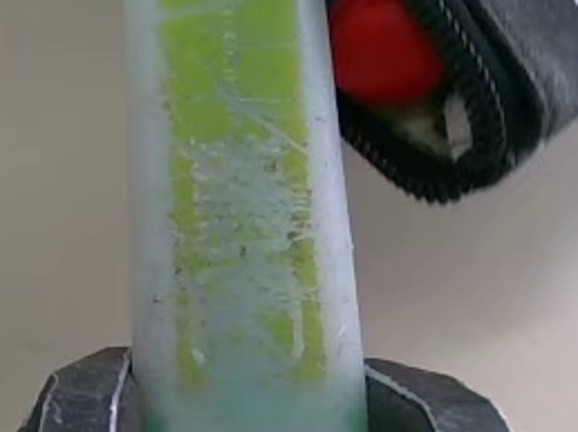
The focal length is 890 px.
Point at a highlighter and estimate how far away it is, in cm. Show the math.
Location: (231, 151)
Endpoints: (133, 344), (359, 341)
Size in the image = sqrt((359 - 133)^2 + (344 - 341)^2) = 226 px
True size ≈ 2.3 cm
Distance = focal length * true size / size in the image = 890 * 2.3 / 226 = 9.1 cm
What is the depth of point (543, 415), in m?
0.146
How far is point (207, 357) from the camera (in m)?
0.089
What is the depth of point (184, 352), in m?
0.089
